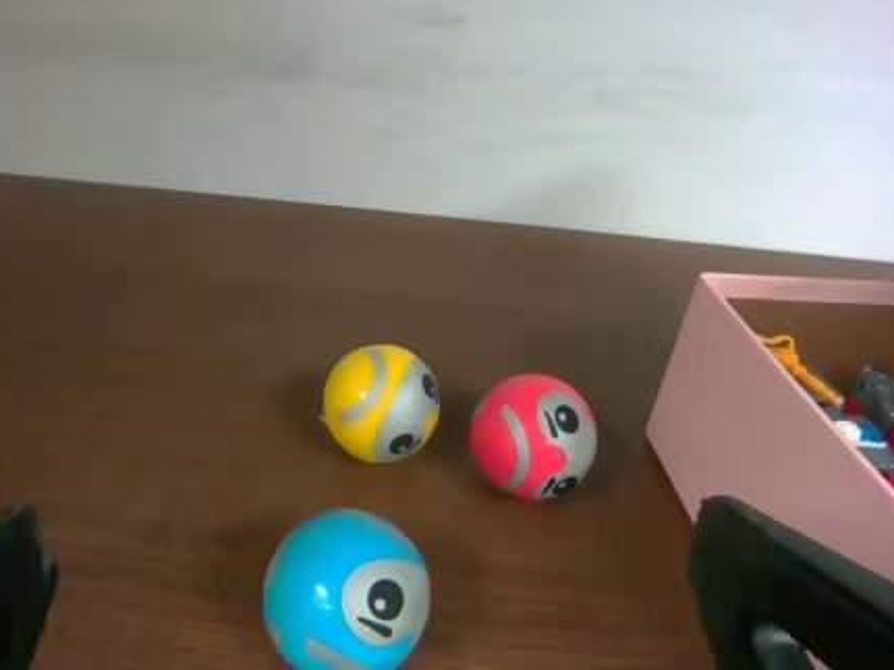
Would the blue ball near (345, 577) need a longer hook than the yellow ball near (382, 393) to pull it in to the camera?
a. no b. yes

a

If a function returns true when its first argument is farther from the camera, does `check(the yellow ball near (382, 393), the blue ball near (345, 577))` return true?
a. no b. yes

b

